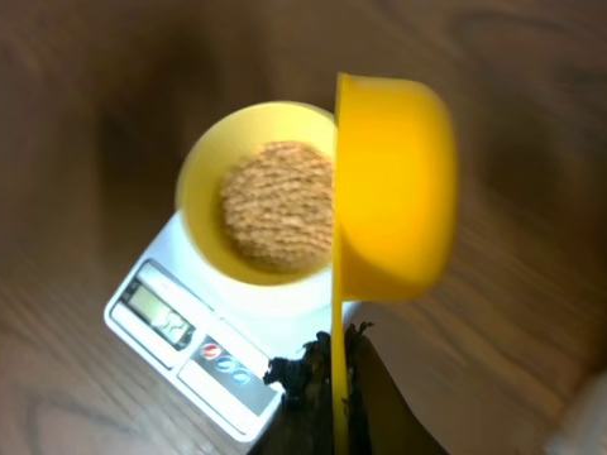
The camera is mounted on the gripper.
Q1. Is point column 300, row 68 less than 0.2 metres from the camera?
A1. no

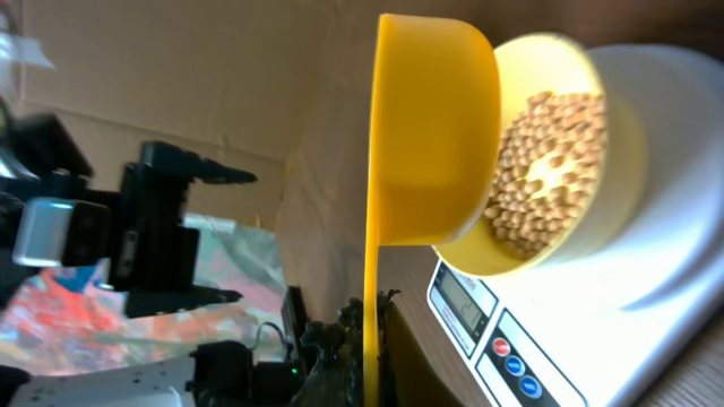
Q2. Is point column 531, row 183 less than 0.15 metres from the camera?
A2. no

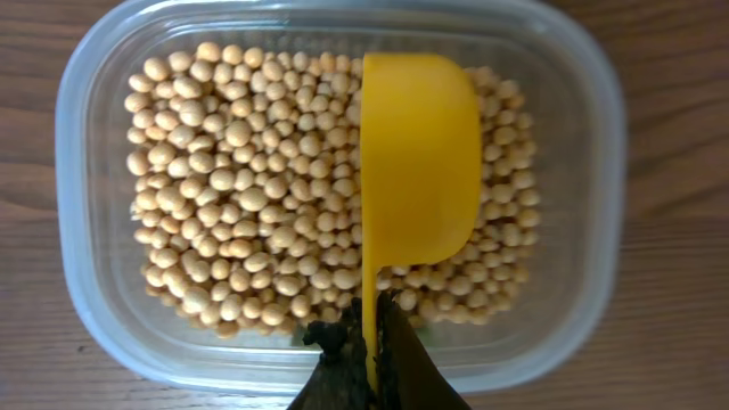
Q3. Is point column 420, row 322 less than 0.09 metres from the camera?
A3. no

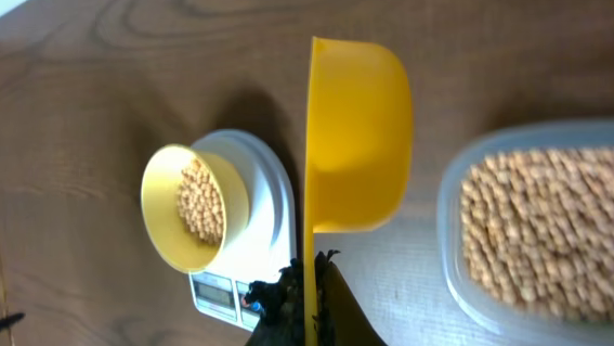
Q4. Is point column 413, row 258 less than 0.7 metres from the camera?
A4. yes

